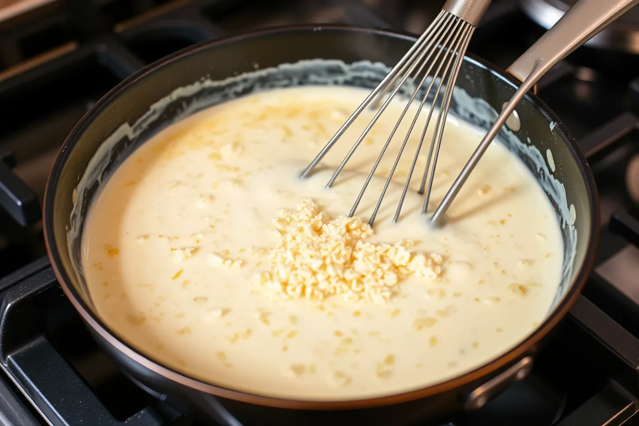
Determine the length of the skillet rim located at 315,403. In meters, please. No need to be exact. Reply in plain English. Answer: The estimated length of the skillet rim located at 315,403 is 0.27 m.
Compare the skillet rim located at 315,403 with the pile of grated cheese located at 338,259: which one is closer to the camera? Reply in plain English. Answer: Between the skillet rim located at 315,403 and the pile of grated cheese located at 338,259, the lens is nearest to the skillet rim.
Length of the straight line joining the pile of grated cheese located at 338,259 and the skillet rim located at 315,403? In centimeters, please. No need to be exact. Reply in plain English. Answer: Taking depth into account, the pile of grated cheese located at 338,259 and the skillet rim located at 315,403 are 11 cm apart.
